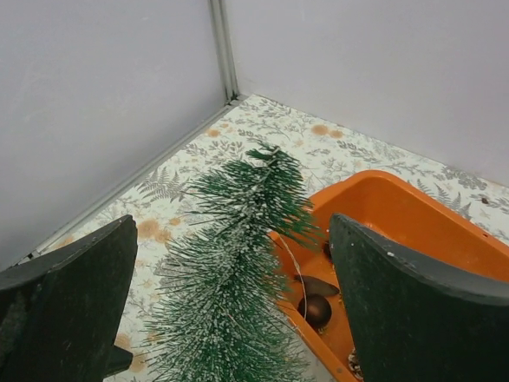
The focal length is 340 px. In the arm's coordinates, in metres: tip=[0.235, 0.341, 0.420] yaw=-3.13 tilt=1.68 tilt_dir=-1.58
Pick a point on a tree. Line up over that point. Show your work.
Tree: pixel (218, 326)
Going straight down, the gripper lands at: (246, 284)
Offset right in the image ≈ -0.020 m
Offset up in the image ≈ -0.011 m
Image right, in the arm's axes = (cos(yaw), sin(yaw)) = (cos(-3.13), sin(-3.13)) = (-1.000, -0.012)
Image up, in the arm's axes = (-sin(yaw), cos(yaw)) = (0.012, -1.000)
Move = offset right × image right + offset up × image up = -0.020 × (-1.000, -0.012) + (-0.011) × (0.012, -1.000) = (0.020, 0.011) m
Goal = tip + move = (0.235, 0.341) + (0.020, 0.011) = (0.255, 0.352) m
Distance to move = √(0.020² + 0.011²) = 0.023 m
Already lined up (within 0.02 m)? 0.023 ≥ 0.02, so no
